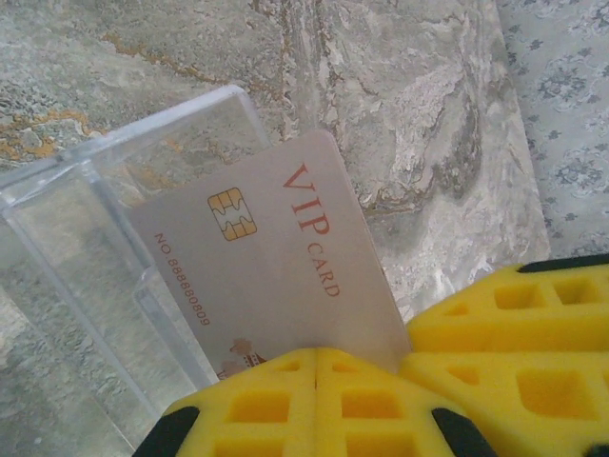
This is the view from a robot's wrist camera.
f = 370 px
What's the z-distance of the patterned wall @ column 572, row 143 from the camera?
47.1 centimetres
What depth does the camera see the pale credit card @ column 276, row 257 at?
8.3 centimetres
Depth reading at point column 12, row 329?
9.7 centimetres
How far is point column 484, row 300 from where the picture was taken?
8.8 centimetres
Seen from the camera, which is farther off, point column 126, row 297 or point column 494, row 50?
point column 494, row 50
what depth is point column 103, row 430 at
11.0 centimetres
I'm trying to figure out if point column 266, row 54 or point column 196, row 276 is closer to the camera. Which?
point column 196, row 276
